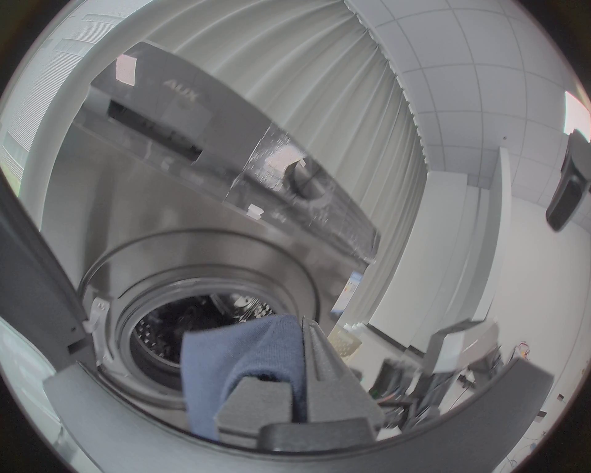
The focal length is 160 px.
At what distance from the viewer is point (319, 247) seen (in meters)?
0.262

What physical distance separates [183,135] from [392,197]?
1.796 m

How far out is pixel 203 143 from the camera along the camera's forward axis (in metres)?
0.129

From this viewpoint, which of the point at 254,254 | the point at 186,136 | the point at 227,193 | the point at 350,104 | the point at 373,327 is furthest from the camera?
the point at 373,327

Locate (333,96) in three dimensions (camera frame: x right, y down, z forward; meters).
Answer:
(0.238, -0.855, 0.776)

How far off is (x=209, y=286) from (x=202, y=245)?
0.054m

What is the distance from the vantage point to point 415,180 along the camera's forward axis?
1801 millimetres

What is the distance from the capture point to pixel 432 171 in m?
2.120

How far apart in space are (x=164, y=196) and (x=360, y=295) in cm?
190.6

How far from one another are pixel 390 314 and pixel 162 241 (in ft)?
8.659

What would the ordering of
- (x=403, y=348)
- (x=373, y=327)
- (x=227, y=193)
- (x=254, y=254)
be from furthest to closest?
(x=373, y=327) → (x=403, y=348) → (x=254, y=254) → (x=227, y=193)

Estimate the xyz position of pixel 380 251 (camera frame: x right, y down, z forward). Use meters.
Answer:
(0.944, 0.174, 1.626)

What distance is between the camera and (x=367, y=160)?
109.2 cm

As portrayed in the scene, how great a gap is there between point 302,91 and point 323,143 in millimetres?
313

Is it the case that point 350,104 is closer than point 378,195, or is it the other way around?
point 350,104

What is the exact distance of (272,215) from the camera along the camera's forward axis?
199 millimetres

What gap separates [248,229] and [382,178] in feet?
4.813

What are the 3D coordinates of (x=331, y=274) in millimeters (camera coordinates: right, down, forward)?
(72, 76, 304)

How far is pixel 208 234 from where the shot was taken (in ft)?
0.557

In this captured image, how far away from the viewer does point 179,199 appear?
0.458ft

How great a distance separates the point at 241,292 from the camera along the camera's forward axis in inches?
8.23

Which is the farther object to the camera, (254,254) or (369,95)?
(369,95)

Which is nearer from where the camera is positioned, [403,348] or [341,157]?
[341,157]
